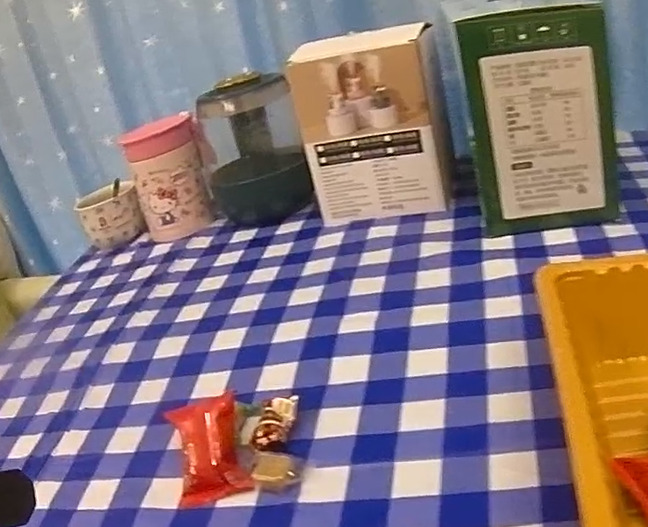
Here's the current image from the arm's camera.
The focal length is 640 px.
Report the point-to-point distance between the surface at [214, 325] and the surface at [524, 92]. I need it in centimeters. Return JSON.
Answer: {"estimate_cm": 33.6}
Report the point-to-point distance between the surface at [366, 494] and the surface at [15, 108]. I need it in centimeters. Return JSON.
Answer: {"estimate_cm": 126.7}
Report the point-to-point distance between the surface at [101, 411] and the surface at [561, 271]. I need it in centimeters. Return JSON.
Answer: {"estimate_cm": 37.4}
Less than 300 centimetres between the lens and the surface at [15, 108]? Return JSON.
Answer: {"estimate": true}
